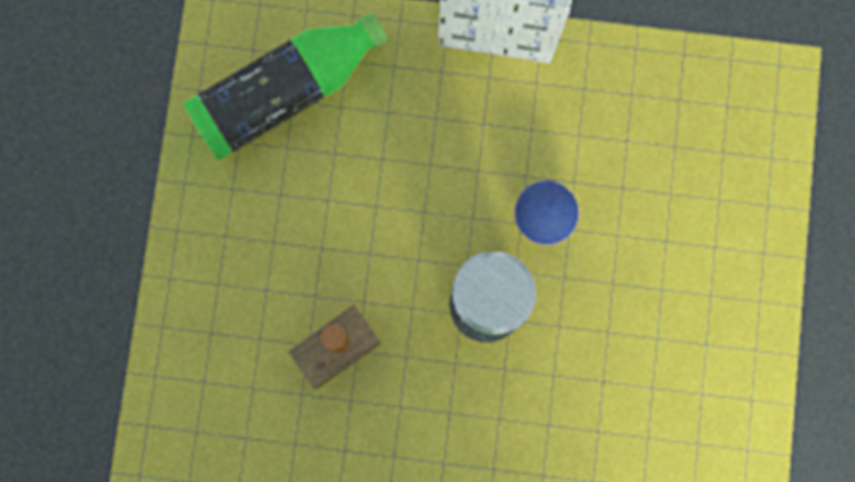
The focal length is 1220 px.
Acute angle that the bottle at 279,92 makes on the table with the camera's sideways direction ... 32°
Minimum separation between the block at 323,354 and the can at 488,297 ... 7 cm
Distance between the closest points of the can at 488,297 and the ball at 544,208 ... 3 cm
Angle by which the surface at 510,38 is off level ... 90°
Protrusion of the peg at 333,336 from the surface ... 7 cm
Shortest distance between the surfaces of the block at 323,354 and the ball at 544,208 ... 16 cm
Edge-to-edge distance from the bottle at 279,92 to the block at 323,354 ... 17 cm
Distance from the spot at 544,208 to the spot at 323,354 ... 23 cm
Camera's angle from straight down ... 8°
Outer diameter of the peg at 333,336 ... 2 cm
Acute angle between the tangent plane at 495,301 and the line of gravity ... 90°
